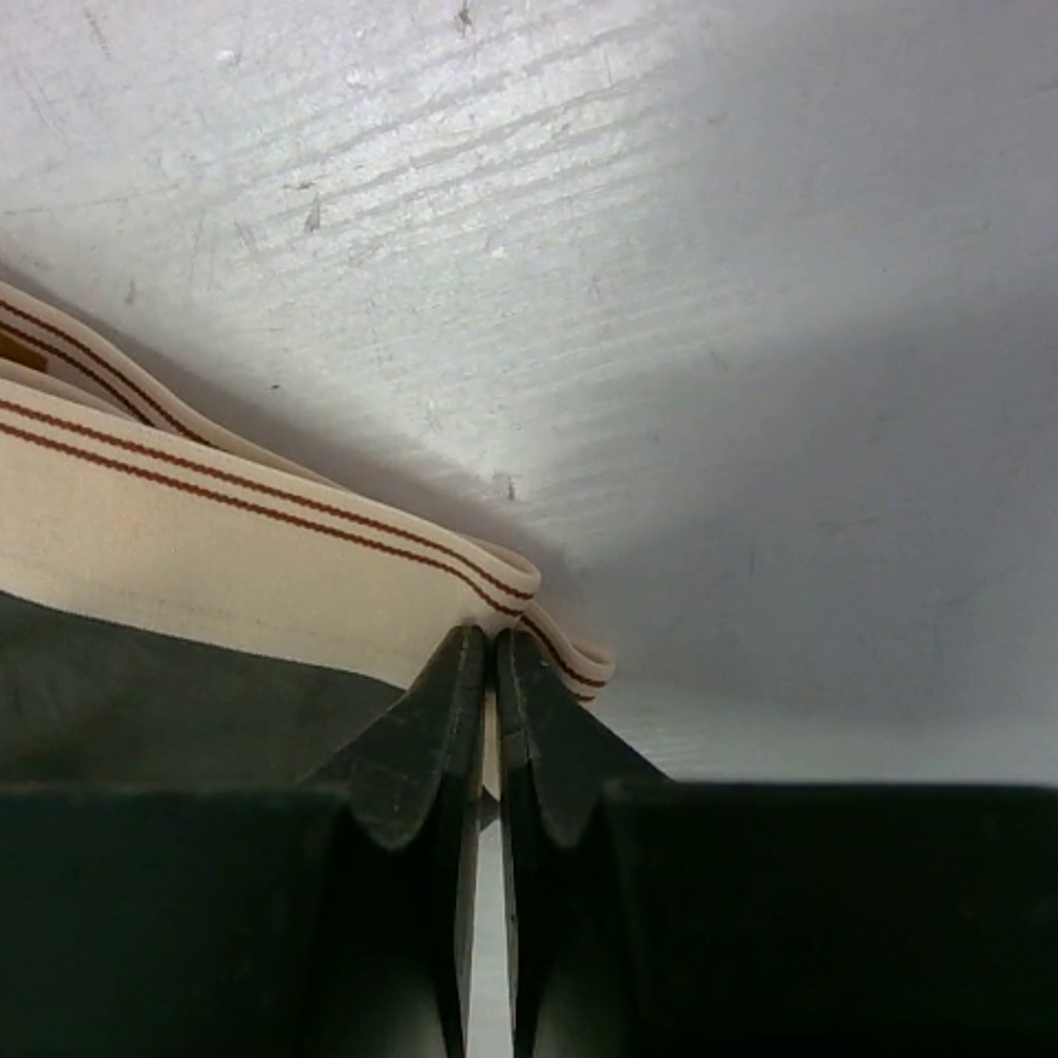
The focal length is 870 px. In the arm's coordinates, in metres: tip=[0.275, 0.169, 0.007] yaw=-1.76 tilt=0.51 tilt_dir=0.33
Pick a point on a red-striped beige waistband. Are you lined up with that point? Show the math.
Red-striped beige waistband: pixel (190, 519)
Spot straight below the gripper: (485, 619)
Error right in the image ≈ -0.049 m
Error up in the image ≈ 0.018 m
Image right, in the arm's axes = (cos(yaw), sin(yaw)) = (cos(-1.76), sin(-1.76)) = (-0.188, -0.982)
Image up, in the arm's axes = (-sin(yaw), cos(yaw)) = (0.982, -0.188)
Move = error right · image right + error up · image up = -0.049 · (-0.188, -0.982) + 0.018 · (0.982, -0.188) = (0.027, 0.045) m
New position = tip + move = (0.275, 0.169) + (0.027, 0.045) = (0.302, 0.214) m
Length of the move = √(0.027² + 0.045²) = 0.052 m
Lined up (within 0.02 m)? 0.052 ≥ 0.02, so no
